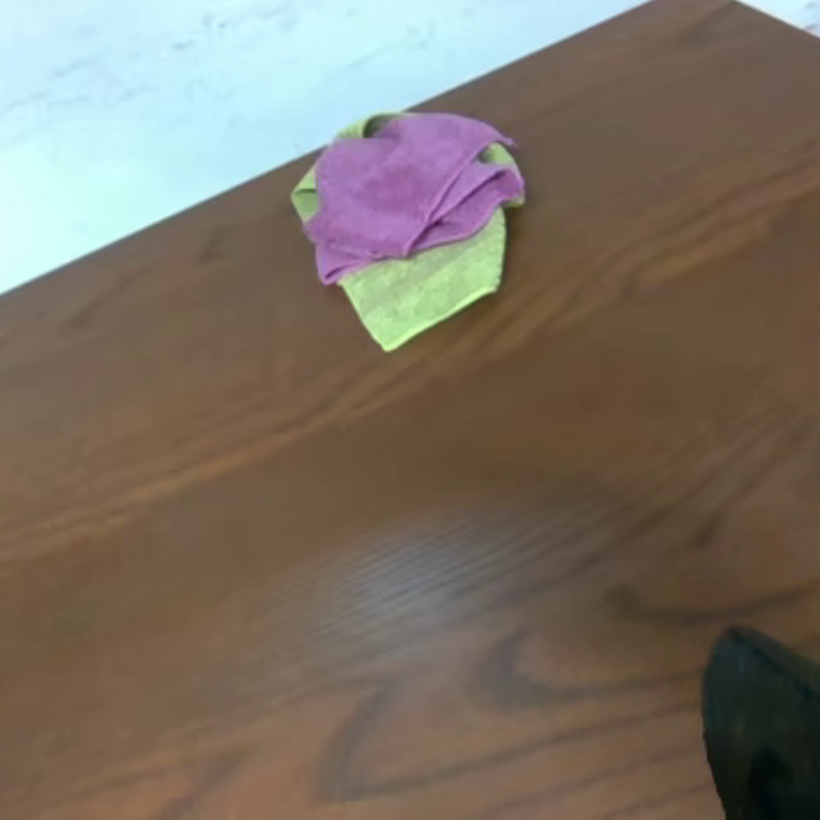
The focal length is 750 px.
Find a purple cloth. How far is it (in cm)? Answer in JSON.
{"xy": [408, 187], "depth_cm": 57.8}
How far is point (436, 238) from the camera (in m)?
0.557
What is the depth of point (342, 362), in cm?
54.8
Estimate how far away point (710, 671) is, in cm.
9.4
